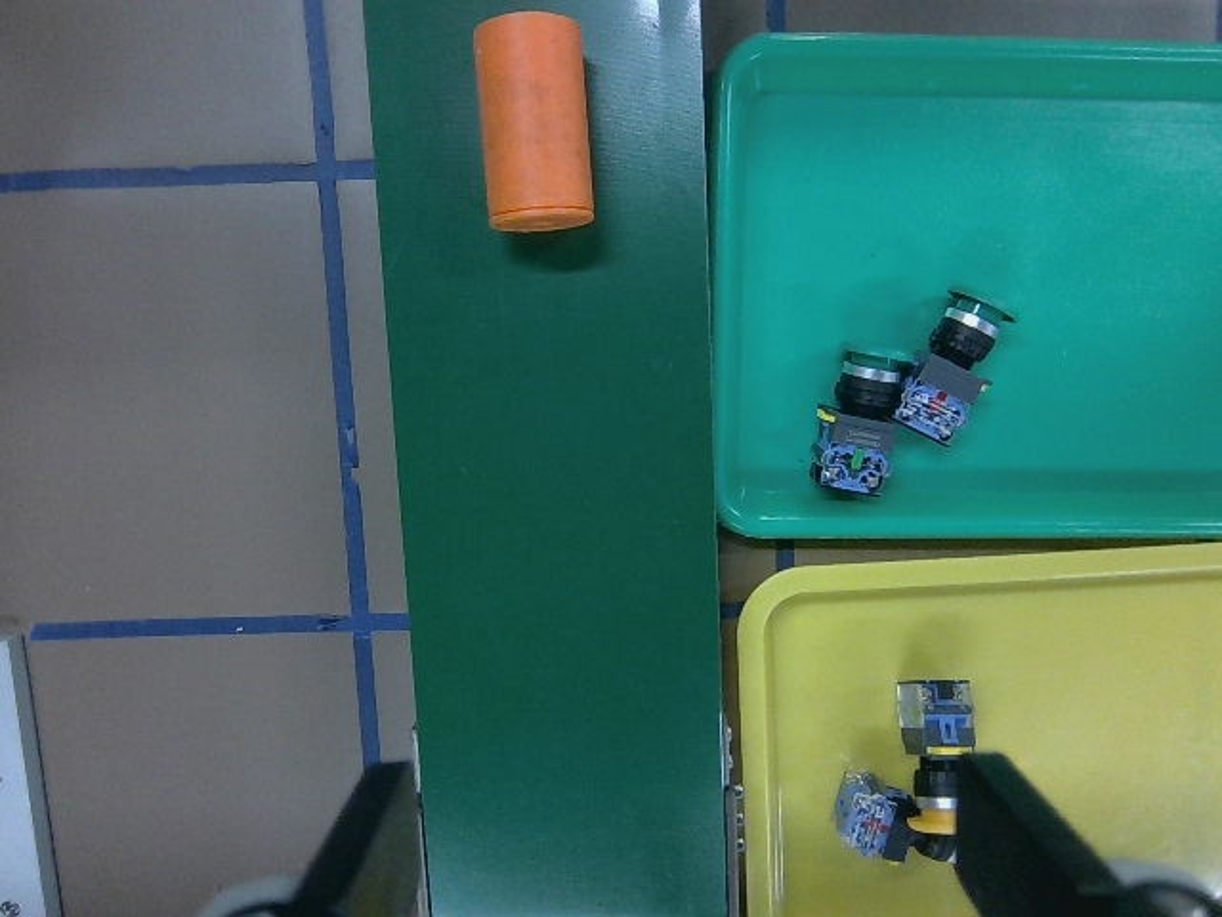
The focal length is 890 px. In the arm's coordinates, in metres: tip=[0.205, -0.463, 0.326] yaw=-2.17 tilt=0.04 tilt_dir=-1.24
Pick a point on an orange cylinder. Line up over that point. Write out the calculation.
Orange cylinder: pixel (527, 52)
Going straight down, the gripper lands at: (628, 538)
Gap right in the image ≈ -0.039 m
Gap up in the image ≈ 0.207 m
Image right, in the arm's axes = (cos(yaw), sin(yaw)) = (cos(-2.17), sin(-2.17)) = (-0.564, -0.826)
Image up, in the arm's axes = (-sin(yaw), cos(yaw)) = (0.826, -0.564)
Move = gap right × image right + gap up × image up = -0.039 × (-0.564, -0.826) + 0.207 × (0.826, -0.564) = (0.193, -0.085) m
Target = tip + move = (0.205, -0.463) + (0.193, -0.085) = (0.398, -0.548) m
Length of the move = √(0.193² + (-0.085)²) = 0.211 m
Lined up before the move (within 0.02 m)? 0.211 ≥ 0.02, so no
